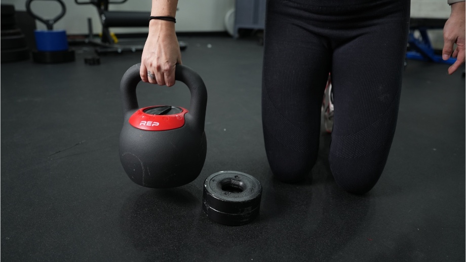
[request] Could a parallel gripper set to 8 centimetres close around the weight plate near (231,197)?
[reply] no
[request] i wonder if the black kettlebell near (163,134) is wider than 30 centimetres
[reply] no
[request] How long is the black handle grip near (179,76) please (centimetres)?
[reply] 19.4 centimetres
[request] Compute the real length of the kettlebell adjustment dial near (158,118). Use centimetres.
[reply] 13.2 centimetres
